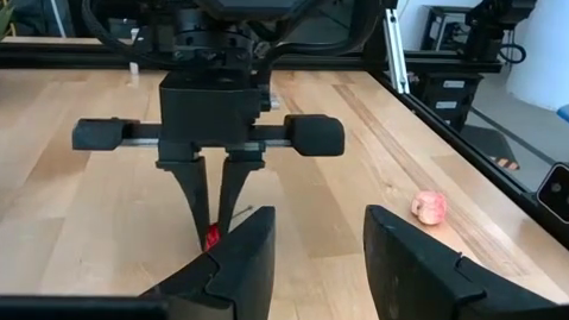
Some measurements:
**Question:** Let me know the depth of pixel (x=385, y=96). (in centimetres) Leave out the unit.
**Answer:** 61.1

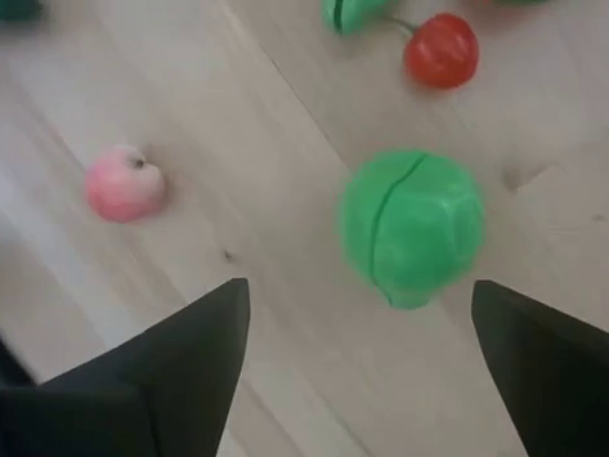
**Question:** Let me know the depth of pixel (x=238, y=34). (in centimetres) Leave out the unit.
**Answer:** 17.2

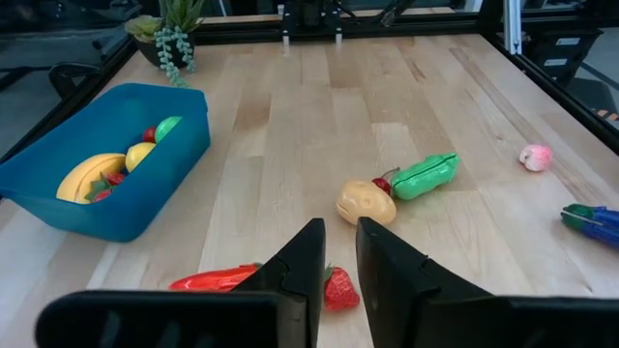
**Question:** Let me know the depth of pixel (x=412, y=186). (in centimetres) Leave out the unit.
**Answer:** 30.6

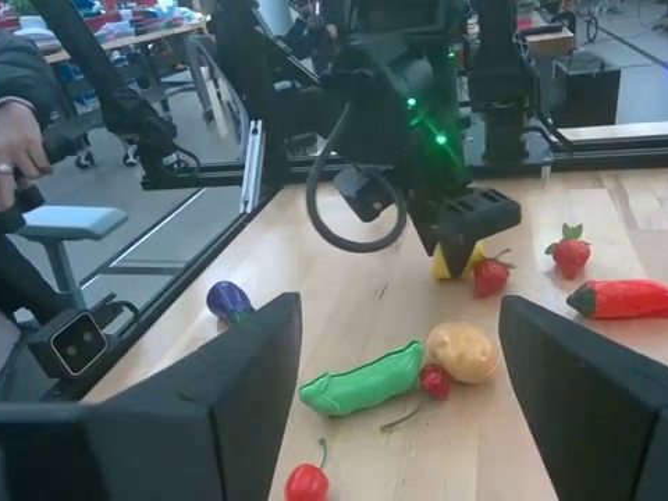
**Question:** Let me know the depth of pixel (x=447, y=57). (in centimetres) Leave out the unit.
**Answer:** 31.3

